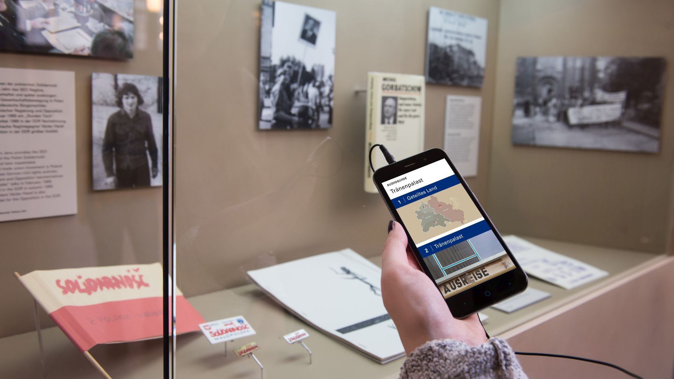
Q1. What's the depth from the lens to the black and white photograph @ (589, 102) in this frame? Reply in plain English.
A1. The range from the camera to the black and white photograph @ (589, 102) is 128.7 cm.

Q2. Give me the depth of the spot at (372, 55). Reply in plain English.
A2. From the lens, the spot at (372, 55) is about 85.6 cm away.

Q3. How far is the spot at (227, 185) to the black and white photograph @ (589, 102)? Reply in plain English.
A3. As the crow flies, the spot at (227, 185) to the black and white photograph @ (589, 102) is 80.0 cm.

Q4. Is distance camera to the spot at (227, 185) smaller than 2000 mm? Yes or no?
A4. Yes

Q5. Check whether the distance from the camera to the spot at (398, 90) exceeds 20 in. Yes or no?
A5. Yes

